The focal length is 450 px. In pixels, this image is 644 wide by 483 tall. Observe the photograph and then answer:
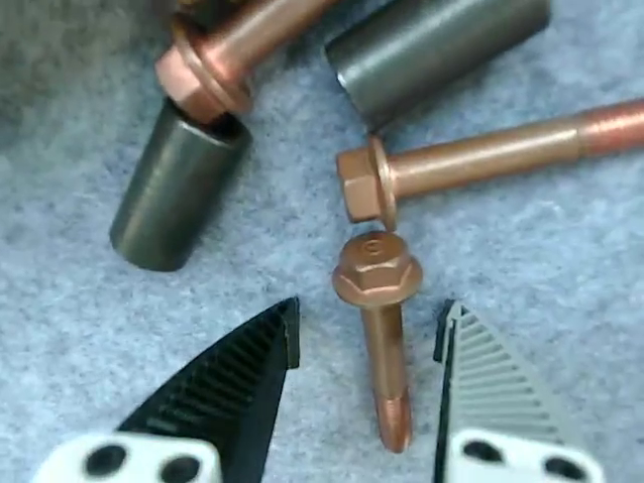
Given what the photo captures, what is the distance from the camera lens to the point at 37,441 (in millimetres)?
149

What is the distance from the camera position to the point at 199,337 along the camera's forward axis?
0.125m

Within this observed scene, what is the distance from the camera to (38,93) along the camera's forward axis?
93 mm

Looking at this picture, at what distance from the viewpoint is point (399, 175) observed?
8.6 centimetres

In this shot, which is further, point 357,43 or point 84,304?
point 84,304

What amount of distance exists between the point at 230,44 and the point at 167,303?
71 millimetres

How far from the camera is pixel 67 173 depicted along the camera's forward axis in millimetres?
102

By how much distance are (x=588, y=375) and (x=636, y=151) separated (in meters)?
0.066

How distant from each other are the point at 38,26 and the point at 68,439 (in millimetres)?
126

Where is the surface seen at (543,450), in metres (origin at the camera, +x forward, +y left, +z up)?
(0.074, -0.036, -0.034)

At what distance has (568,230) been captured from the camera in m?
0.105

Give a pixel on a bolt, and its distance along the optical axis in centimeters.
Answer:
(386, 362), 11.5 centimeters

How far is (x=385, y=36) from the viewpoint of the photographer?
72mm

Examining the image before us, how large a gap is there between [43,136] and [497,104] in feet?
0.310

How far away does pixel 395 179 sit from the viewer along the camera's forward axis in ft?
0.282

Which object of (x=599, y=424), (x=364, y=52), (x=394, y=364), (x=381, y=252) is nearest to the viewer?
(x=364, y=52)

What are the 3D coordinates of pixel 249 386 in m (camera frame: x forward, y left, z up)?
(0.094, 0.015, -0.030)

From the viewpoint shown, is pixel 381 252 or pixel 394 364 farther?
pixel 394 364

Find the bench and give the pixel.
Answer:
(564, 251)
